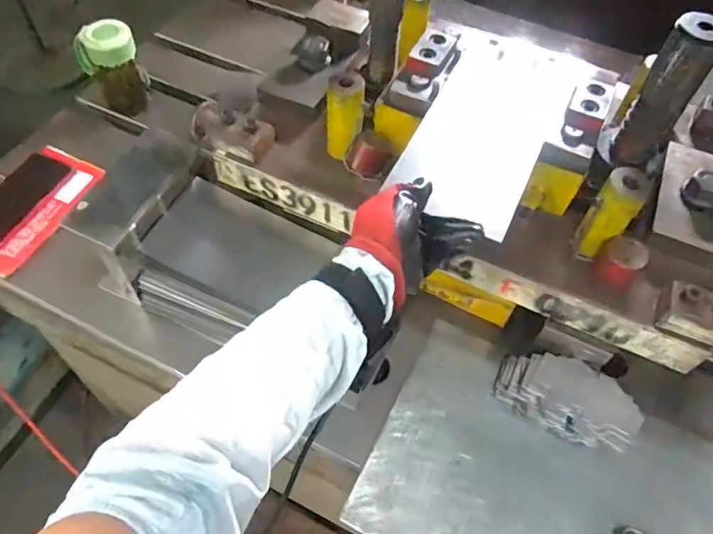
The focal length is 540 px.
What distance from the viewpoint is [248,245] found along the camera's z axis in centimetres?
65.3

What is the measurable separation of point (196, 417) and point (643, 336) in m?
0.441

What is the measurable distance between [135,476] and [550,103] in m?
0.527

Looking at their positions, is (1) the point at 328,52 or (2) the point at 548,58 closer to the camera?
(2) the point at 548,58

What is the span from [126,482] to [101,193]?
16.02 inches

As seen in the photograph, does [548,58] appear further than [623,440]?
Yes

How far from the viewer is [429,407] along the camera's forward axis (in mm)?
610

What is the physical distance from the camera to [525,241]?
1.930 feet

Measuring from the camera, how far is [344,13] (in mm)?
719

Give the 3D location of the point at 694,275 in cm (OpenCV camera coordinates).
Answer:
(35.6, 0.9, 56.9)

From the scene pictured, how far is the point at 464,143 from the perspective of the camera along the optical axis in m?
0.549

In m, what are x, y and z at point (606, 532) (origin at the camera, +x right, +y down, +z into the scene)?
(0.254, 0.269, 0.549)

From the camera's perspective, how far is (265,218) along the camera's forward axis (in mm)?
654

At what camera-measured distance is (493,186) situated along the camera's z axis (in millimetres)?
518

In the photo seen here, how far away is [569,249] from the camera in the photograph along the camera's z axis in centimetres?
58.0

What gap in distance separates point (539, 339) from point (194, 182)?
0.442 meters

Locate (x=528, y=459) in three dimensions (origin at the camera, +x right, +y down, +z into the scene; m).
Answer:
(0.188, 0.212, 0.593)

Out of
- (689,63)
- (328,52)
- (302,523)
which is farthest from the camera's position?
(302,523)

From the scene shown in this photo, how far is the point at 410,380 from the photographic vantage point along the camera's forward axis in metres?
0.626

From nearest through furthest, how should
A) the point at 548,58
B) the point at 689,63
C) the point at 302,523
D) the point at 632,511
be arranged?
the point at 689,63
the point at 632,511
the point at 548,58
the point at 302,523

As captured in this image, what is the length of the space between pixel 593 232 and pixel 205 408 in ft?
1.371

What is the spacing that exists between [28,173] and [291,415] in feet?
2.116

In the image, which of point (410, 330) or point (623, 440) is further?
point (410, 330)
